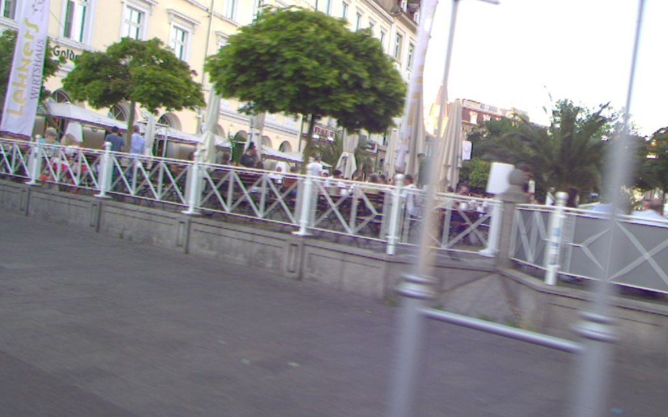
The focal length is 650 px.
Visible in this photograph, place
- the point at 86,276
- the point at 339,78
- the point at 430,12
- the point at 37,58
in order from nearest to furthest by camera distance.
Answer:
the point at 430,12
the point at 86,276
the point at 339,78
the point at 37,58

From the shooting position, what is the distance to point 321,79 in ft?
31.5

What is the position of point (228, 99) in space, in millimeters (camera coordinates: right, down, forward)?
(-1720, -1783, 11553)

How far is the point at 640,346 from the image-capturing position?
19.8 ft

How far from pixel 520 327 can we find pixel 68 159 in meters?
10.3

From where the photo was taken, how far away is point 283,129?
41963mm

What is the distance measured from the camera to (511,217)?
8.27m

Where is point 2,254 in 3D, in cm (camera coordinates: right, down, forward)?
(-417, 57, 930)

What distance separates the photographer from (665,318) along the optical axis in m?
5.93

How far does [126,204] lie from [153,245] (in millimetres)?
3233

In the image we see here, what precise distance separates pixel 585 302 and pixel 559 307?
303mm

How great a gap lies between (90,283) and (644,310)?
5.99 m

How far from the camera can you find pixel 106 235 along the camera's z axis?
480 inches

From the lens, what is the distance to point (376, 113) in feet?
34.2

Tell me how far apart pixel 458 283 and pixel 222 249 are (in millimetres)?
3849

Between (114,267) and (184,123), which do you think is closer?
(114,267)

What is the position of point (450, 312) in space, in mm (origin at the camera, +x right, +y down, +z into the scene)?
(1421, 1219, 7792)

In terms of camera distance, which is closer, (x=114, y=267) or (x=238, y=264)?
(x=114, y=267)

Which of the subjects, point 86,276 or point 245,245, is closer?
point 86,276

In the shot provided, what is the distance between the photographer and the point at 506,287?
7.91m

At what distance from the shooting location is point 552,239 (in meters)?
6.99

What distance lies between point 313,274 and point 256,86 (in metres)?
3.07

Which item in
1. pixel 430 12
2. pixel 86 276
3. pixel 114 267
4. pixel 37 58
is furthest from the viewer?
pixel 37 58
